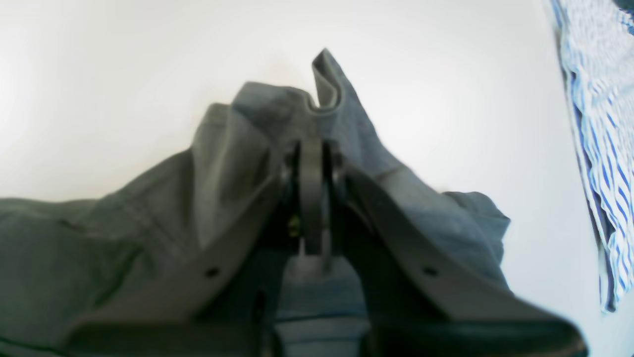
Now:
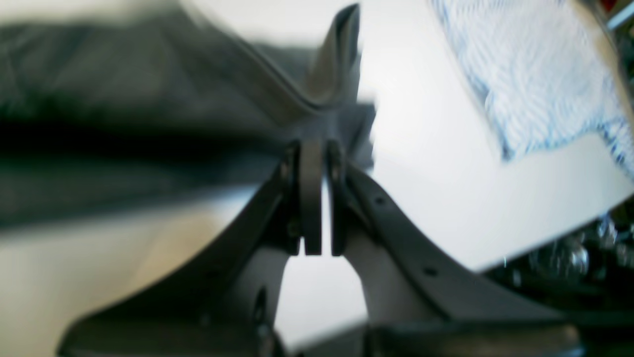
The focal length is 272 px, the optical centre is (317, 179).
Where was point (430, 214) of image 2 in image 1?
out of view
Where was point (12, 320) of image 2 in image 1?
out of view
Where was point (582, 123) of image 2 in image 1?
out of view
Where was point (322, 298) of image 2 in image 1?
out of view
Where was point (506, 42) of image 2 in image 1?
[632, 152]
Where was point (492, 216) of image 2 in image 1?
out of view
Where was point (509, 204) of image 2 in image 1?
out of view
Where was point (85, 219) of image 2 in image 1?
out of view
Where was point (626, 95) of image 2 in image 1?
out of view
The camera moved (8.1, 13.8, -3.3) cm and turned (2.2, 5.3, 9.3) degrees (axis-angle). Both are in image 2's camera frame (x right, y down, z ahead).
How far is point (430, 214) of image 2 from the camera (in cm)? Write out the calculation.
In image 1: out of view, so can't triangulate
Depth ≈ 27.4 cm
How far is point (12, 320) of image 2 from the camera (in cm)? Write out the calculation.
In image 1: out of view, so can't triangulate
Depth ≈ 12.9 cm
